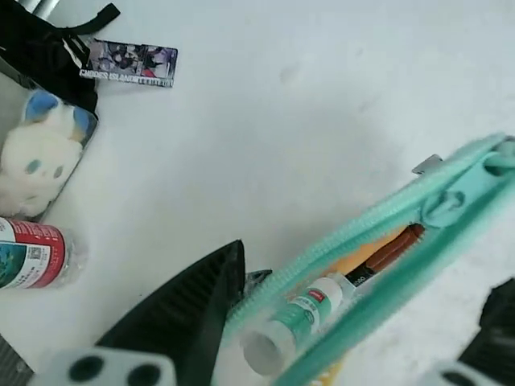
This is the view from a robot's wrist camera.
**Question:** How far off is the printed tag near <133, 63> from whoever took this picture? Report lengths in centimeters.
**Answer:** 39.5 centimeters

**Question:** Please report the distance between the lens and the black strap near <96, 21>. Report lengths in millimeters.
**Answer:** 444 millimeters

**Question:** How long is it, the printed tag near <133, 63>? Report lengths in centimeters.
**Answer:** 9.2 centimeters

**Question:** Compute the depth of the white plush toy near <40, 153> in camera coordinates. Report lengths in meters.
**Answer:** 0.359 meters

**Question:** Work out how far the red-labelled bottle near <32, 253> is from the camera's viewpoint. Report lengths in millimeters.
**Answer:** 317 millimeters

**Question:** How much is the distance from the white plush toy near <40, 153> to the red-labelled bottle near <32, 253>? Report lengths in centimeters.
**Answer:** 10.2 centimeters

